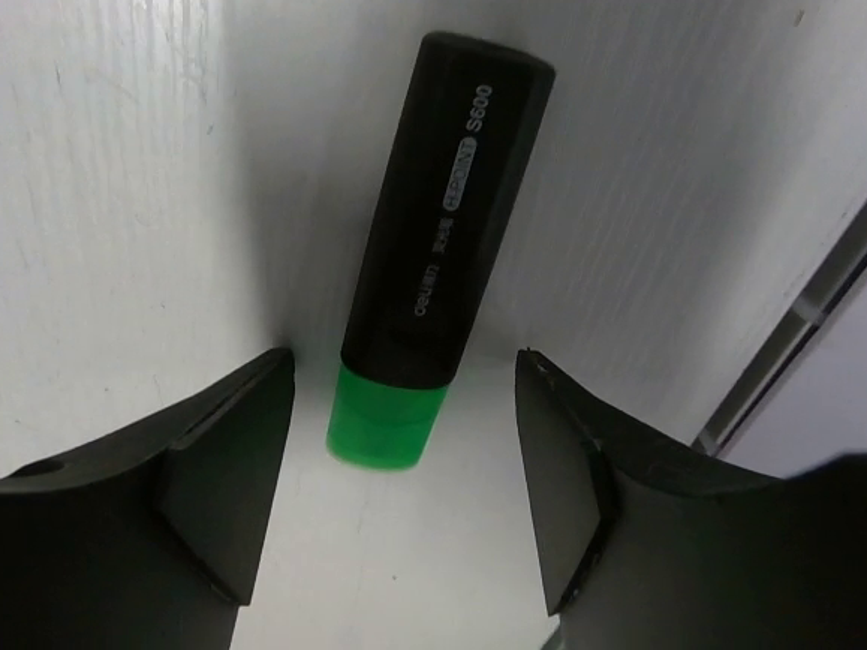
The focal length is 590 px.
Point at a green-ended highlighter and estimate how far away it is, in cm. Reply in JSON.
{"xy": [475, 102], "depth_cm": 9.9}
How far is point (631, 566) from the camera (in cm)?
6.5
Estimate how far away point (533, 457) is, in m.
0.12
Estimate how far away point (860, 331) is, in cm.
14.9
